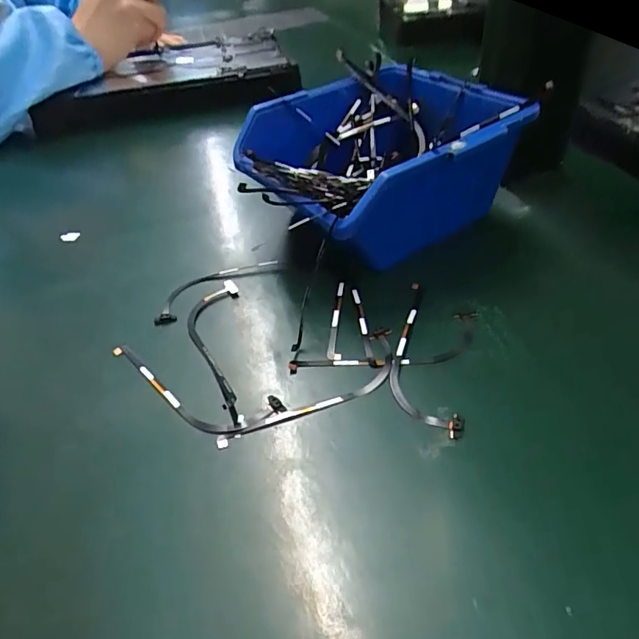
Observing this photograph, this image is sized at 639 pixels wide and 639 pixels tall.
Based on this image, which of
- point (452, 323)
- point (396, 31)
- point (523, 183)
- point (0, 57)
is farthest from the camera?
point (396, 31)

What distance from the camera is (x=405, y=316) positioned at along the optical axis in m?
0.23

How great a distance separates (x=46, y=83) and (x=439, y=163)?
38.2 centimetres

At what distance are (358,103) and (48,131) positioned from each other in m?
0.31

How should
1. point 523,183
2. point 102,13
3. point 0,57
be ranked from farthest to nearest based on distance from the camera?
point 102,13 > point 0,57 > point 523,183

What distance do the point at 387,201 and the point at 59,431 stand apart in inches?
6.52

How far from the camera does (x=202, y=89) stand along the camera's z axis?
1.514 feet

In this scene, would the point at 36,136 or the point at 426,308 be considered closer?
the point at 426,308

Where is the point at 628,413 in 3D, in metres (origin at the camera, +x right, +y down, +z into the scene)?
(0.171, 0.052, 0.278)

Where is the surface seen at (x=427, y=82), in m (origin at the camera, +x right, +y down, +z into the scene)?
(0.062, -0.135, 0.288)

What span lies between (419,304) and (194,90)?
0.34 m

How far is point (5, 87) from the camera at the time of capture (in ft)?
1.37

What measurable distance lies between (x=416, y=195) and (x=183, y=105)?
0.33 meters

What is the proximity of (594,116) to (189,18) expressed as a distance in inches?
29.40

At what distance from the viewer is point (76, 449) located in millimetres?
199

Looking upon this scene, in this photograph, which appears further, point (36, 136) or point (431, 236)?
point (36, 136)

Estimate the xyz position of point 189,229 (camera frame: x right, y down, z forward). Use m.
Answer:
(-0.079, -0.054, 0.303)

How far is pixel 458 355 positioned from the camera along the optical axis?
215 millimetres

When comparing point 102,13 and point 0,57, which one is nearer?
point 0,57

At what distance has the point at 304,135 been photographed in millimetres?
299

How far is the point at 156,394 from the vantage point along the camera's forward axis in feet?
0.69

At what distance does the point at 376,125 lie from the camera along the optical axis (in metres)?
0.30

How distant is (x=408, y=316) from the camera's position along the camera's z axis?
0.750ft
